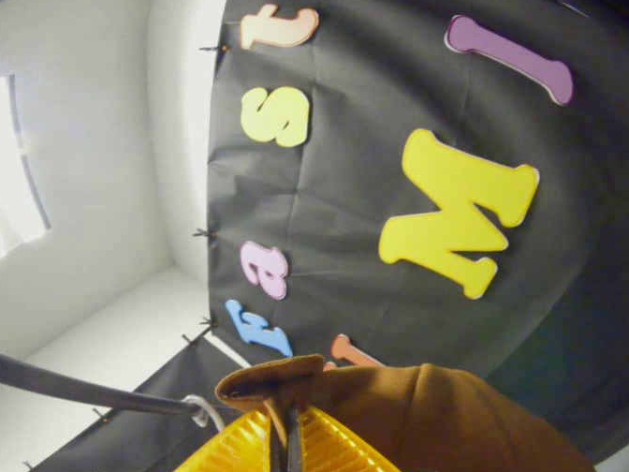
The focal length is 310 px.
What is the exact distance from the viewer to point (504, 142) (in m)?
0.500

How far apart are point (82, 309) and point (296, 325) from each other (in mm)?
2148

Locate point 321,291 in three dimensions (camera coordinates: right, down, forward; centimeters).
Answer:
(2.3, 19.4, 91.6)

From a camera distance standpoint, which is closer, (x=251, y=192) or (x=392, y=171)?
(x=392, y=171)

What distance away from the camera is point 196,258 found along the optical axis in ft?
7.390

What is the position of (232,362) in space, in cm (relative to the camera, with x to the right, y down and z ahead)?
(-37.5, 66.4, 124.7)

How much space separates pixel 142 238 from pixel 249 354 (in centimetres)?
170.8

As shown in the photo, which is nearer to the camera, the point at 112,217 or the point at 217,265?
the point at 217,265

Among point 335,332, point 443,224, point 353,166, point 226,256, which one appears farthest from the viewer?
point 226,256

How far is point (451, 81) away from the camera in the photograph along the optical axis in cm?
52.3

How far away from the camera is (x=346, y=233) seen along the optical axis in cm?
81.3

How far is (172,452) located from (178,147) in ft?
6.683

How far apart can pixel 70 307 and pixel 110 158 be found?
1.436 m

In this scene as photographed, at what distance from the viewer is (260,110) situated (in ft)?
2.907

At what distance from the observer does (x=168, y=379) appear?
1.084 metres

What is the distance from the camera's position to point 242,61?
33.85 inches

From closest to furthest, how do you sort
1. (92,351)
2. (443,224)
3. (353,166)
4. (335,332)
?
1. (443,224)
2. (353,166)
3. (335,332)
4. (92,351)

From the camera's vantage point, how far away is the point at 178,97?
5.472 ft

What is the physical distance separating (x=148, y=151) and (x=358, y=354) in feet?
7.468

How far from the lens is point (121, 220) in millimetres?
2099

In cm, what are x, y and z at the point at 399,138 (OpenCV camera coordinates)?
(19.8, -26.0, 64.8)

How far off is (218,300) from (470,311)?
109.5 cm

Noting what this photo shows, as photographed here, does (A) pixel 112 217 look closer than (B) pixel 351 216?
No
